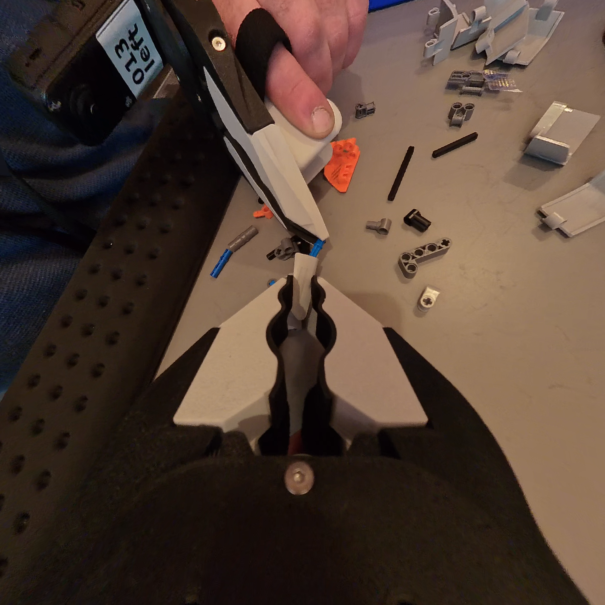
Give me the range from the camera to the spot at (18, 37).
About 15.8 cm
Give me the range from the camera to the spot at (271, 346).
About 8.6 cm
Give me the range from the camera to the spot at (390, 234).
About 17.2 cm
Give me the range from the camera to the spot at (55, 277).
About 20.1 cm
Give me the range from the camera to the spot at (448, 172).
About 17.7 cm
